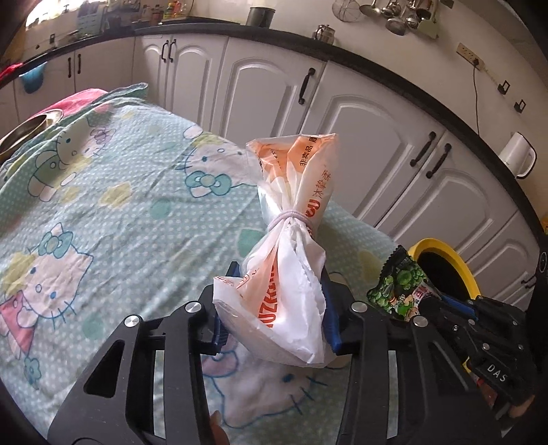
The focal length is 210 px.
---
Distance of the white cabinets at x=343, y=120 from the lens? Estimated at 56.0 centimetres.
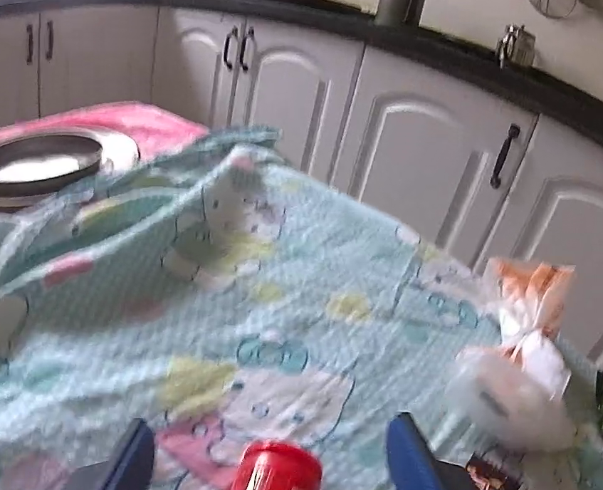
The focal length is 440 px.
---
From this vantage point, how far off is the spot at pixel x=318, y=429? About 20.2 centimetres from the camera.
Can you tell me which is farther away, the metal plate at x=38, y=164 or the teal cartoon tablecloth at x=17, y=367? The more distant is the metal plate.
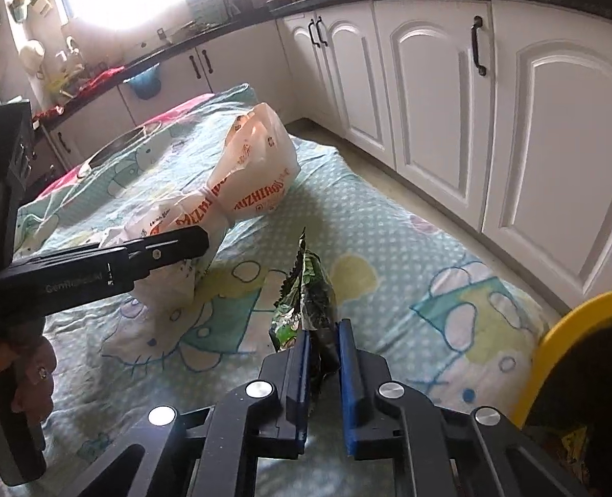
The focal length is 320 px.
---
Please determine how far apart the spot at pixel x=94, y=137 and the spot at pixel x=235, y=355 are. ~158.8 centimetres
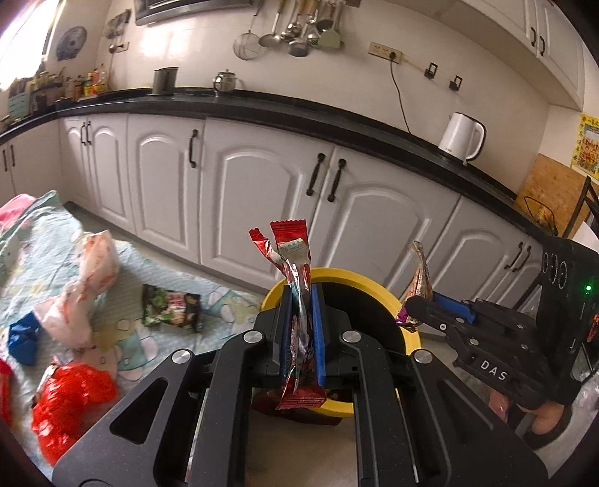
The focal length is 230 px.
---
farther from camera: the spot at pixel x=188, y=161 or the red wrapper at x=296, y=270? the spot at pixel x=188, y=161
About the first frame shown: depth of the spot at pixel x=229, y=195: The depth is 18.4 centimetres.
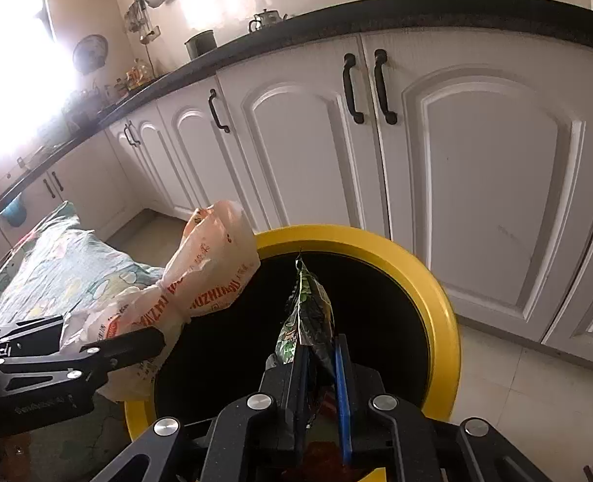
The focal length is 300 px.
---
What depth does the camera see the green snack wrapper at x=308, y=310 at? Approximately 12.6 centimetres.
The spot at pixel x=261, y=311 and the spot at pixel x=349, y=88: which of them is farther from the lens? The spot at pixel x=349, y=88 is deeper.
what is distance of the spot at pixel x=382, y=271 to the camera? It's roughly 25.3 centimetres from the lens.
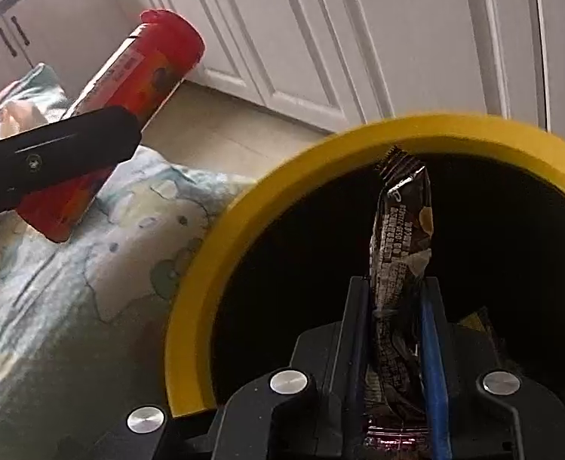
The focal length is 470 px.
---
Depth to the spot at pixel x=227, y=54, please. About 118.2 centimetres.
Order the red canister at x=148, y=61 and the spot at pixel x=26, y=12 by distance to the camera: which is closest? The closer one is the red canister at x=148, y=61.
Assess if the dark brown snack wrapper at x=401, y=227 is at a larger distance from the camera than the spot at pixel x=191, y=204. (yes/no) no
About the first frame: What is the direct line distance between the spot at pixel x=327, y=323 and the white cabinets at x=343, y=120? That's roughly 61.8 centimetres.
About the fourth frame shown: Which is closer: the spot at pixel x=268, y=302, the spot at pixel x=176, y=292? It looks like the spot at pixel x=176, y=292 is nearer.
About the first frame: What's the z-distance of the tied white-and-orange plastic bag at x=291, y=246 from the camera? About 9.9 centimetres.
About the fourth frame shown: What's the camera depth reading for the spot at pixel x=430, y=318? Close to 14.1 centimetres.
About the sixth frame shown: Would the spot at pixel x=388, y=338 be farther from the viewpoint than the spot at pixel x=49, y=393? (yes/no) no
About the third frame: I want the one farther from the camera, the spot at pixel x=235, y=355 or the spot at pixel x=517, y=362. Probably the spot at pixel x=235, y=355.
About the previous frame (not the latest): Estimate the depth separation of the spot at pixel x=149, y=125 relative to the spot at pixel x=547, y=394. 60.1 centimetres behind.
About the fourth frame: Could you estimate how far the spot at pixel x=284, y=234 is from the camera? Roughly 13.4 centimetres from the viewpoint.
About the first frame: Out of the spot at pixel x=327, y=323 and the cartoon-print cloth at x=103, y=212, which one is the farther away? My answer is the cartoon-print cloth at x=103, y=212.
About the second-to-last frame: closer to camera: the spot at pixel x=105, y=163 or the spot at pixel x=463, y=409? I'd say the spot at pixel x=463, y=409.
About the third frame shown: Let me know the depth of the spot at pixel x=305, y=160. Close to 26.8 centimetres.
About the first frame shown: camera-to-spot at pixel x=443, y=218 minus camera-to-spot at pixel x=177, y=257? 39.2 centimetres behind.
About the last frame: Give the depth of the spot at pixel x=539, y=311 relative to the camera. Its depth is about 31.2 centimetres.
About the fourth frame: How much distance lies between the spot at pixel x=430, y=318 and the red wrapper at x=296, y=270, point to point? approx 10.8 centimetres
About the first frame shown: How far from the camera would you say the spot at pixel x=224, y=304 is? It's roughly 7.3 centimetres from the lens.
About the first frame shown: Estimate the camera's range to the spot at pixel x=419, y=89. Around 37.1 centimetres.
